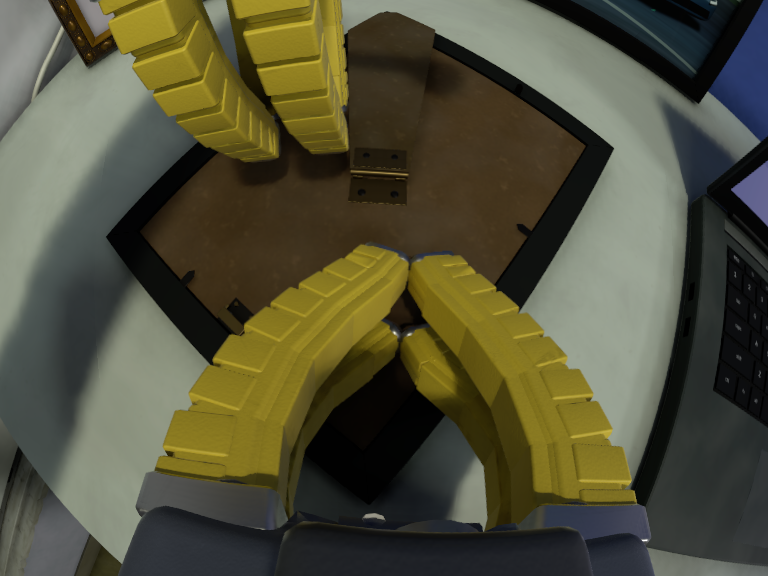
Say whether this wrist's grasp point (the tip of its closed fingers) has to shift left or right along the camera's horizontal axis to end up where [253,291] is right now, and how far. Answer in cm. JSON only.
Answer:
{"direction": "left", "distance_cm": 6.6}

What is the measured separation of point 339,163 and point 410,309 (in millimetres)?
83

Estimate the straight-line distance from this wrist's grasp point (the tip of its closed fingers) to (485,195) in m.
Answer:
0.07

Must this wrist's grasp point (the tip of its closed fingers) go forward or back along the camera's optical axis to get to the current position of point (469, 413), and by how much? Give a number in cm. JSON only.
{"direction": "back", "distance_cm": 3.4}

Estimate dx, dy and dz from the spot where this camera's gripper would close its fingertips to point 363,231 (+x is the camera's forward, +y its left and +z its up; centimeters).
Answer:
(2.2, 1.7, 3.1)

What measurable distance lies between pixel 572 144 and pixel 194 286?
22.5 centimetres

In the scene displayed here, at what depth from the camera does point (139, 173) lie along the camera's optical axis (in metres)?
0.19

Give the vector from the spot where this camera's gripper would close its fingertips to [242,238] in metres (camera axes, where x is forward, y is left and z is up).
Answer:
(0.019, 0.075, 0.028)

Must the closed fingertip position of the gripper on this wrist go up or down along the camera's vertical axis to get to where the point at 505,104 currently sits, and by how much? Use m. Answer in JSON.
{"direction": "up", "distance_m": 0.117}

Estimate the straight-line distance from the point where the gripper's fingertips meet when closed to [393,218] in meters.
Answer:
0.04

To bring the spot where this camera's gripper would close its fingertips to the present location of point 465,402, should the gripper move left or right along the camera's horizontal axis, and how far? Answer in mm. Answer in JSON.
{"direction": "right", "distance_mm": 19}

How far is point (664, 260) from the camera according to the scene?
0.623ft

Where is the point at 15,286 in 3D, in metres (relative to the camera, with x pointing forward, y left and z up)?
(0.164, 0.255, 0.001)

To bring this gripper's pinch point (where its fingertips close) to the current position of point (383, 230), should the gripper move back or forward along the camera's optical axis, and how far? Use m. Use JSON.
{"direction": "forward", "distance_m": 0.023}

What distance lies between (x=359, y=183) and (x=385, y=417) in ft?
0.36

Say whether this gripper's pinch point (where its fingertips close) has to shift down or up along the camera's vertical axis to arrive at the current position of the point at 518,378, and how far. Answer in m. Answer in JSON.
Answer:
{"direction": "down", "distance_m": 0.017}

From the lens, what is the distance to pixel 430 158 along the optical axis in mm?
183

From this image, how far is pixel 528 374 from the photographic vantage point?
0.08 m

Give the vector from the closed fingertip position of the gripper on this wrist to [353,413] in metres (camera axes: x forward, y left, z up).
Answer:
(-0.001, 0.020, -0.047)

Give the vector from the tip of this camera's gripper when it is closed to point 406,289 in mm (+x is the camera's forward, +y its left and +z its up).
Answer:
(15, -2, 4)
